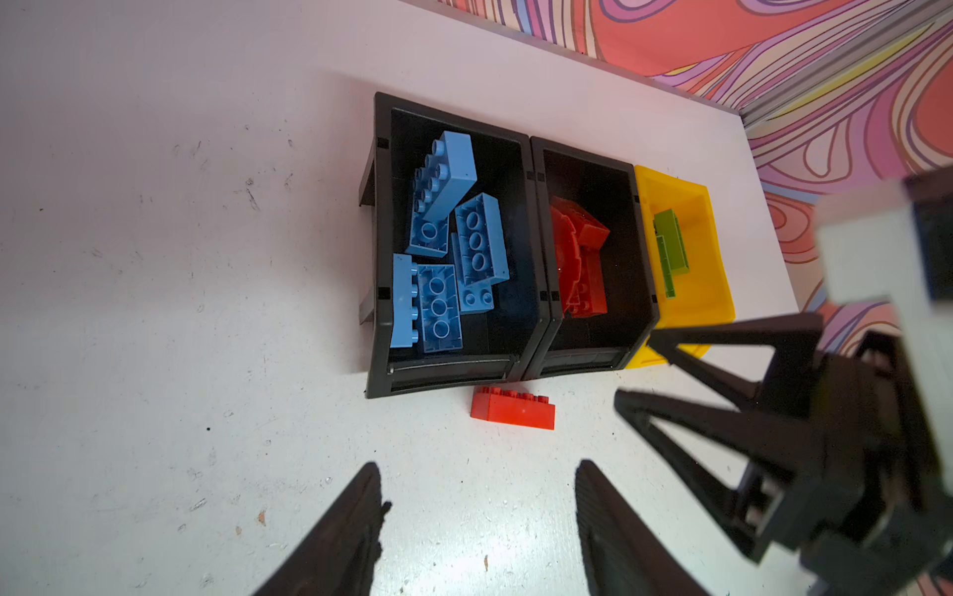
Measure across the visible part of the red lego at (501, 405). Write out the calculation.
Real size ≈ 7.1 cm
Edges: (472, 401), (554, 413)
Size in the image = sqrt((554 - 472)^2 + (413 - 401)^2) = 83 px
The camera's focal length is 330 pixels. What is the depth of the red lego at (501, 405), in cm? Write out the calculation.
Depth = focal length * real size / size in the image = 330 * 7.1 / 83 = 28.2 cm
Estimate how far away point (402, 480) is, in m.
0.246
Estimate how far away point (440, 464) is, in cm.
26.0
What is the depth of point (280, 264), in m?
0.239
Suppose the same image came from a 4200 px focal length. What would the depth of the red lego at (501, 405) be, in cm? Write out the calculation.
Depth = focal length * real size / size in the image = 4200 * 7.1 / 83 = 359.3 cm
